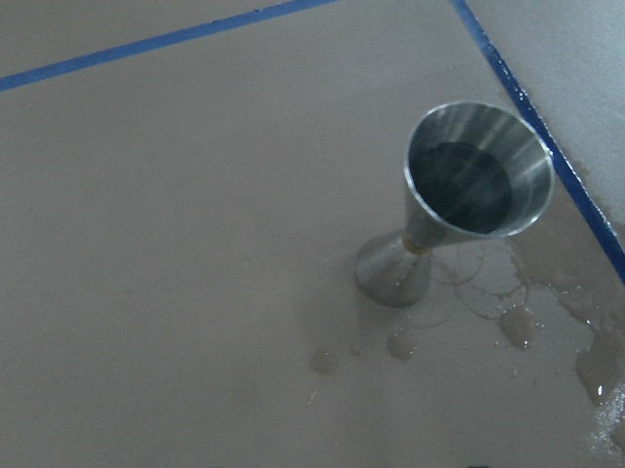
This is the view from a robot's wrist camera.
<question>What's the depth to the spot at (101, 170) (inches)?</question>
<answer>Approx. 10.3 inches.</answer>
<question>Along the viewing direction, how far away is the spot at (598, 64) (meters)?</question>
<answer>Approx. 0.307 meters.</answer>
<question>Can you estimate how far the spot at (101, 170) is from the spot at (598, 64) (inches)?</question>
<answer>Approx. 13.0 inches.</answer>
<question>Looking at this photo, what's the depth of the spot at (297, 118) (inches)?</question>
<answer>Approx. 11.0 inches.</answer>
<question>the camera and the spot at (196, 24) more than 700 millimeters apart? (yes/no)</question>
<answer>No.</answer>
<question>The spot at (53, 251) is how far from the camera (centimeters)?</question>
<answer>Approx. 24.5 centimeters.</answer>
